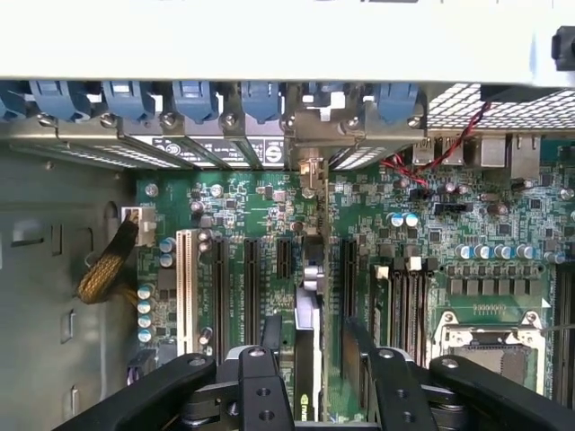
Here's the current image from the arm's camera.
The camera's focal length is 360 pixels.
> the gpu at column 307, row 358 vs the motherboard at column 404, row 259, which is further away
A) the gpu
B) the motherboard
B
> Compare the depth of the point at column 229, row 138 and the point at column 224, row 295; which is closer to the camera?
A) the point at column 224, row 295
B) the point at column 229, row 138
B
> What's the camera's distance to the point at column 97, row 223?
A) 2 inches
B) 15 inches
C) 4 inches
D) 8 inches
D
> Depth check: which is nearer the camera, the point at column 528, row 373 or the point at column 419, row 397?
A) the point at column 528, row 373
B) the point at column 419, row 397
B
> how about the point at column 32, row 70, is it farther than 1 inch from the camera
A) Yes
B) No
A
> So how far away from us is the point at column 340, row 109 in this picture?
A) 3 inches
B) 5 inches
B
